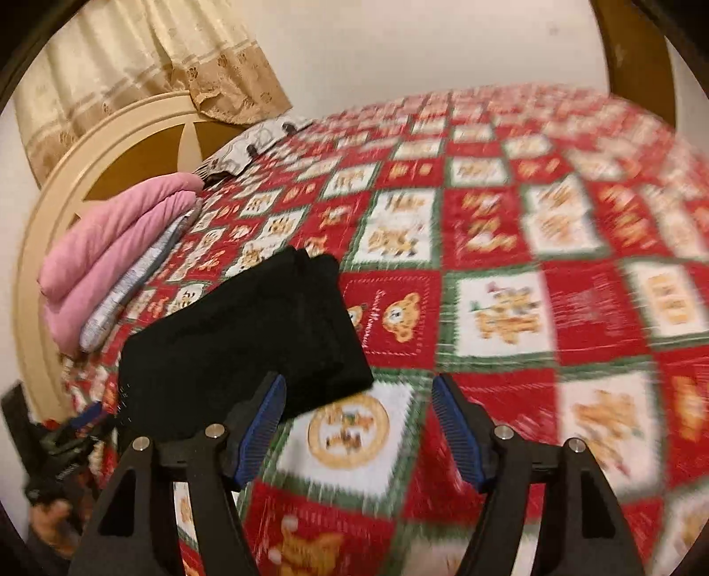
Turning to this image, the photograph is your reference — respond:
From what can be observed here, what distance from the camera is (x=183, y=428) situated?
0.563 feet

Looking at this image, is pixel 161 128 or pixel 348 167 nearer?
pixel 348 167

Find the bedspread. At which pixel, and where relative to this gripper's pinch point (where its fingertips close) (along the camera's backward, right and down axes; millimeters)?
[532, 288], offset (-50, 134, -49)

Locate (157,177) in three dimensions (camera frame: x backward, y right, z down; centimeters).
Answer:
(-52.5, -53.3, -34.1)

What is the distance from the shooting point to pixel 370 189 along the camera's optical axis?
1.151 feet

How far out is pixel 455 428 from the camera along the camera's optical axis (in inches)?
3.34

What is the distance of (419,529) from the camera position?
10.4cm

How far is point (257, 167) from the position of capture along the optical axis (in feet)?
2.44

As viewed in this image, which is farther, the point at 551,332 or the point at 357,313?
the point at 357,313

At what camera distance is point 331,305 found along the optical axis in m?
0.20

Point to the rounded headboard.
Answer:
(111, 177)

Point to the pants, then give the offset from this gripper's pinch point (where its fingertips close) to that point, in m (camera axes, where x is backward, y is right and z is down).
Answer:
[239,341], offset (-0.070, -0.093, -0.007)

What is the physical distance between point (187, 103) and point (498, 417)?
145.9cm

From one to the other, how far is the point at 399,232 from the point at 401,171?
15.2 centimetres

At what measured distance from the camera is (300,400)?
0.549 feet

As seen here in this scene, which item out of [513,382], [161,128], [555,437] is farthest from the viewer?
[161,128]

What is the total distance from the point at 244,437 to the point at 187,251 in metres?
0.54

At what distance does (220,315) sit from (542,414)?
10.11 inches

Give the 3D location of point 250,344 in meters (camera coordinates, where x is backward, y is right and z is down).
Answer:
(-0.195, -0.081, 0.030)

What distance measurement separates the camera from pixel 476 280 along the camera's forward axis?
204mm
